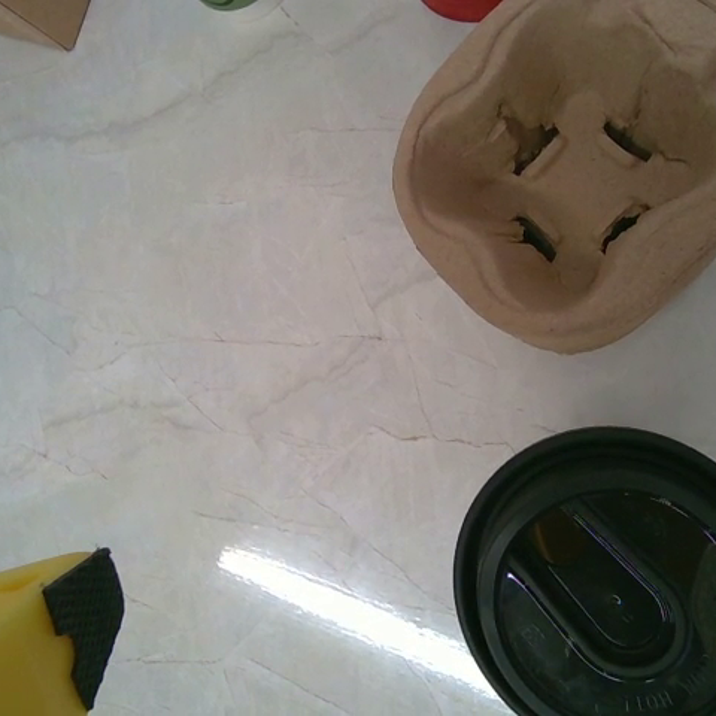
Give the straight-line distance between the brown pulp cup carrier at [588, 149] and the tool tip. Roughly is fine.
About 183 mm
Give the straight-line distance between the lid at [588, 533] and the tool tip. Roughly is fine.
About 78 mm
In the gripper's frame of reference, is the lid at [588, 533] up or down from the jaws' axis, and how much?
Down: 36 mm
